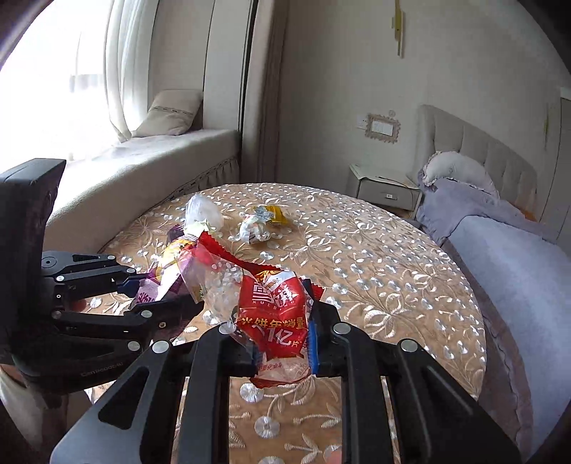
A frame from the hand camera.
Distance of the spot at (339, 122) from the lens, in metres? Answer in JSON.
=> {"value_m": 1.421}
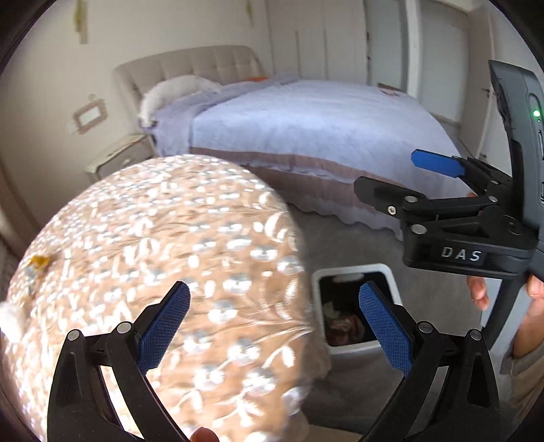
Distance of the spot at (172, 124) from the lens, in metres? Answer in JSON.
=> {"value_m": 1.034}
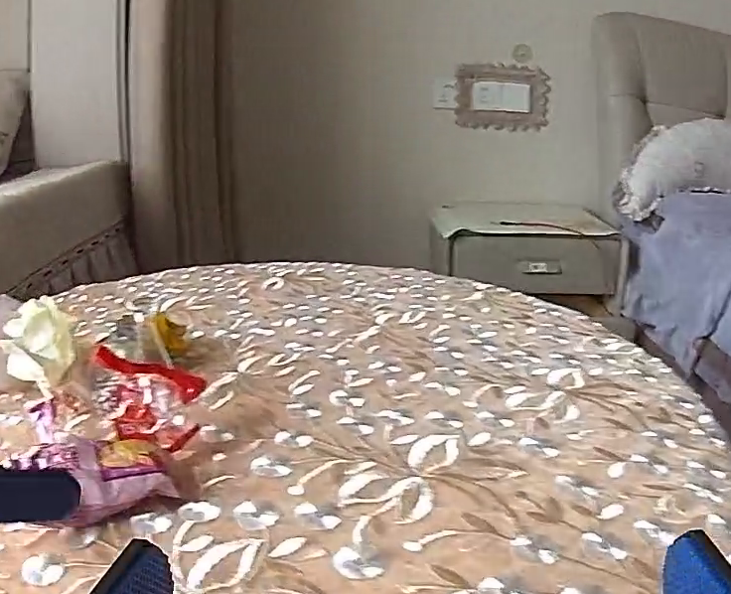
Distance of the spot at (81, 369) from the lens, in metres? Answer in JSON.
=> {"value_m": 0.429}
